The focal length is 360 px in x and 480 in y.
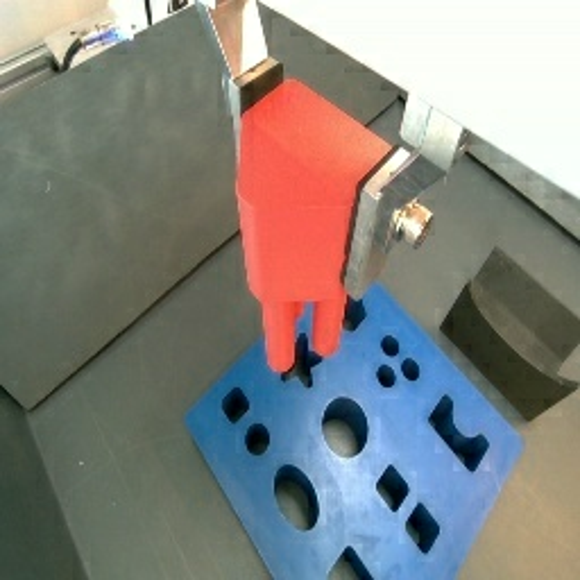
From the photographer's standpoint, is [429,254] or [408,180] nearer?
[408,180]

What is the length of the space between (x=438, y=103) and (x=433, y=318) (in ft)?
1.334

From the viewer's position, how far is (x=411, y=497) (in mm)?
312

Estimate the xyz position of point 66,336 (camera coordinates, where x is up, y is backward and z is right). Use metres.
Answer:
(-0.037, -0.394, -0.242)

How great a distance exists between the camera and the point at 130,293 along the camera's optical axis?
426 millimetres

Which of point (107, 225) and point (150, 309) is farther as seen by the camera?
point (150, 309)

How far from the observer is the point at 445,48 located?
0.230 ft

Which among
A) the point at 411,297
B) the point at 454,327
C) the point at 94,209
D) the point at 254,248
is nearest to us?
the point at 254,248

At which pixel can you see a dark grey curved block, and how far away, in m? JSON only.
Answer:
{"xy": [517, 329], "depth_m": 0.434}

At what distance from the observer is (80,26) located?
0.683m

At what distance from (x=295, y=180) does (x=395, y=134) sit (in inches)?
20.94

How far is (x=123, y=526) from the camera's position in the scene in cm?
34.3

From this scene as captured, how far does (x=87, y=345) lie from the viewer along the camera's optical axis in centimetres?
40.7

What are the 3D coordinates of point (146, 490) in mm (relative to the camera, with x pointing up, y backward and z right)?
(-151, -357, -139)

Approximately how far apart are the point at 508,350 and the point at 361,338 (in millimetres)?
156

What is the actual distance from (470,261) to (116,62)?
0.478 metres

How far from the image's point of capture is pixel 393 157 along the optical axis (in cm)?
11.7

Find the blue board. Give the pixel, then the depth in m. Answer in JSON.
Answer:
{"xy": [363, 442], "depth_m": 0.350}

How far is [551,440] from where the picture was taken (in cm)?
38.5
